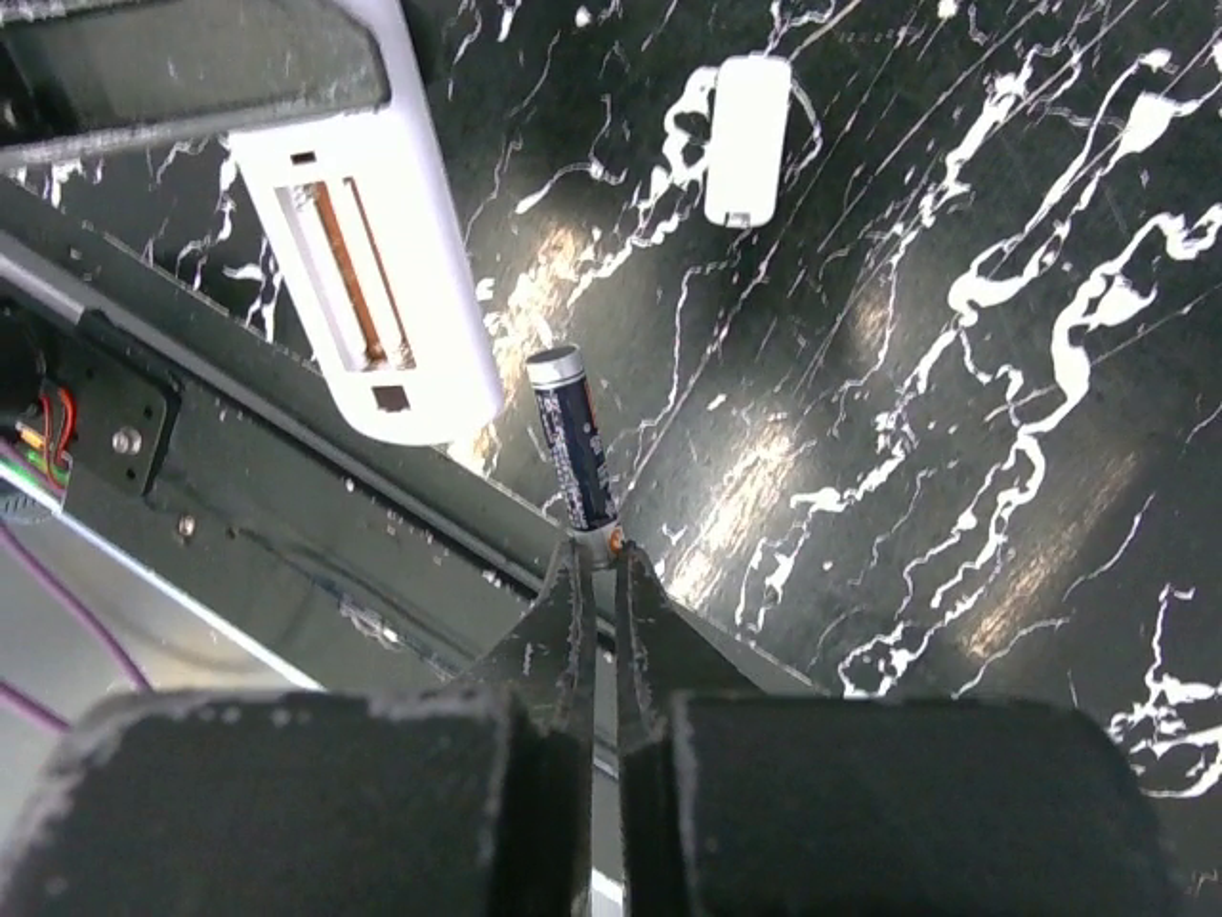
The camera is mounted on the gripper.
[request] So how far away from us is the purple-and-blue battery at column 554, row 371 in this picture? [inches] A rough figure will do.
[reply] 5 in
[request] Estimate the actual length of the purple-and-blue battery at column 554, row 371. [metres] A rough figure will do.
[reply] 0.04 m
